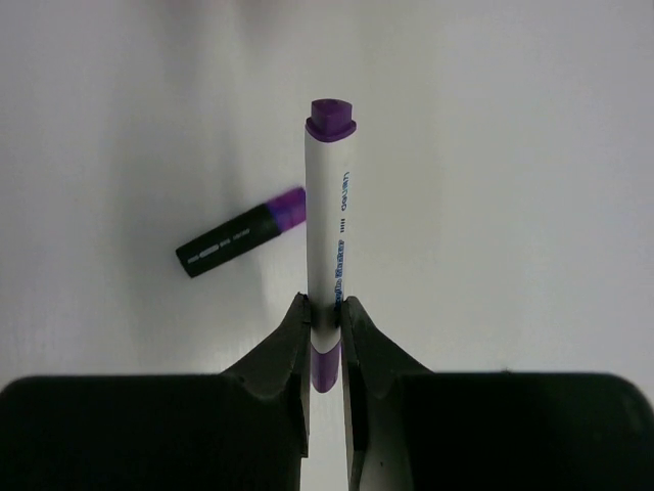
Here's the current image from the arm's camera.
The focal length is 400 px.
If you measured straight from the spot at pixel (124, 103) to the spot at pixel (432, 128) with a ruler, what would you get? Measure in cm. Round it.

Approx. 25cm

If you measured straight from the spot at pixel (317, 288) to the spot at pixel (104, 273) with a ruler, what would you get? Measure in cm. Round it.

Approx. 21cm

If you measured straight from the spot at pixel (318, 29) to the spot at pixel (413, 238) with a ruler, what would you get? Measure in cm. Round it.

Approx. 19cm

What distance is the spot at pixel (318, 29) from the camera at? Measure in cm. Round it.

Approx. 33cm

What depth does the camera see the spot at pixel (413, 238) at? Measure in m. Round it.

Approx. 0.34m

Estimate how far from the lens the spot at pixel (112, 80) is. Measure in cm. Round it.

Approx. 28cm

